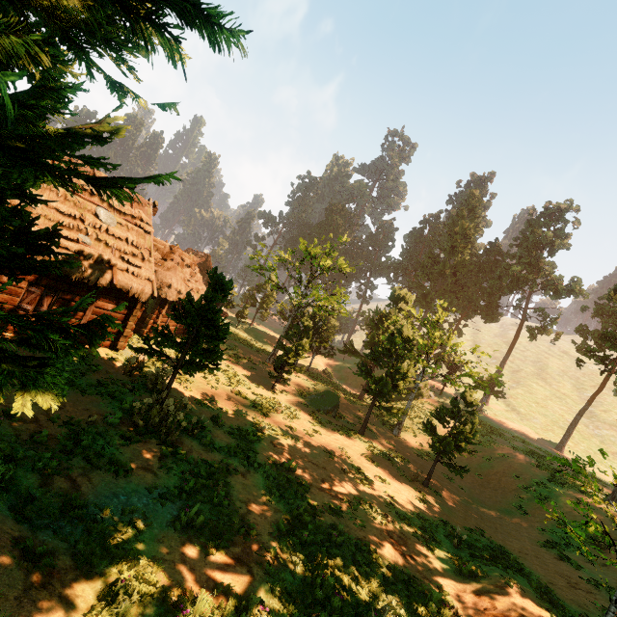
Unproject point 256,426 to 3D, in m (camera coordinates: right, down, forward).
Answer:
(-2.59, 5.92, 15.48)

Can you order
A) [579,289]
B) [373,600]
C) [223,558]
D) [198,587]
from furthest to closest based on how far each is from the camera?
[579,289] → [373,600] → [223,558] → [198,587]

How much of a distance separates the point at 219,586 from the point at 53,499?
3.92 m

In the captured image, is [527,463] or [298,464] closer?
[298,464]

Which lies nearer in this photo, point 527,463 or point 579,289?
point 527,463

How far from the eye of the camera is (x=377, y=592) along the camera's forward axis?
26.8ft

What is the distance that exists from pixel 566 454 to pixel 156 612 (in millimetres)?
44411

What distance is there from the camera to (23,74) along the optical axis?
3.89 ft

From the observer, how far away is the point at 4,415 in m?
8.19

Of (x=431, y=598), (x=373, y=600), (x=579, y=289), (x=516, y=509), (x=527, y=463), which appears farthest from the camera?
(x=579, y=289)

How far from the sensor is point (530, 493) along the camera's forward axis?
20.6 meters

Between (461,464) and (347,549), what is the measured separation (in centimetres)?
1950

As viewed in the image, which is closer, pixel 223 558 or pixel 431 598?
pixel 223 558

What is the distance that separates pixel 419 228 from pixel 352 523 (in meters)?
58.3

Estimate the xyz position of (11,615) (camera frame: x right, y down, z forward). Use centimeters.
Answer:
(-378, 390, 392)

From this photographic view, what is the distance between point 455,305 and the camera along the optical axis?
48.5 m

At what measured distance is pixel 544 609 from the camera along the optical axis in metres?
9.45

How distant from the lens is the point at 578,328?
35.1 m

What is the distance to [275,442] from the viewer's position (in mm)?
14773

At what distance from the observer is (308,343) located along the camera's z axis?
27.0 meters

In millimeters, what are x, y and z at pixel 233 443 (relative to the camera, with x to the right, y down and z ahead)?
(-2899, 5255, 11969)

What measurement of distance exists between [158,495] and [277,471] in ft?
16.1

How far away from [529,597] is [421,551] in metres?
3.29
